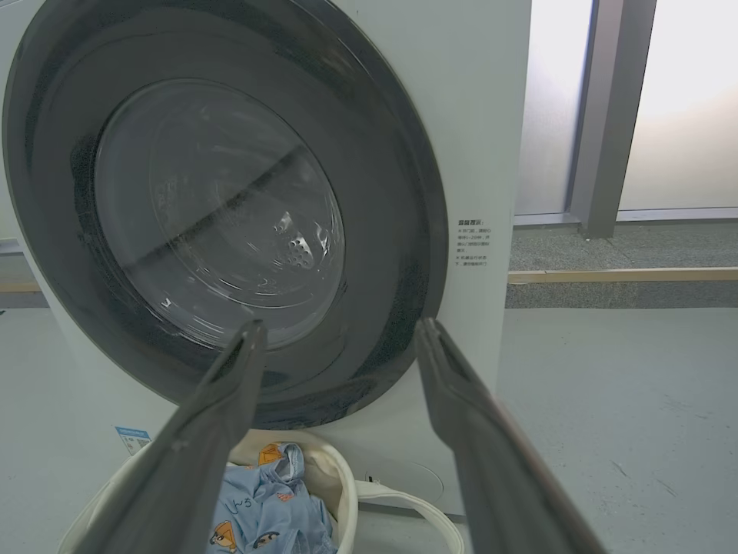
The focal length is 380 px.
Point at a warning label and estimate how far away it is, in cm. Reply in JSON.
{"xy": [474, 233], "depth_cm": 33.6}
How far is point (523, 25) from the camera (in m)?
0.26
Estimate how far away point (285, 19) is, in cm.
26.2
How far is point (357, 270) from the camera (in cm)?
35.5
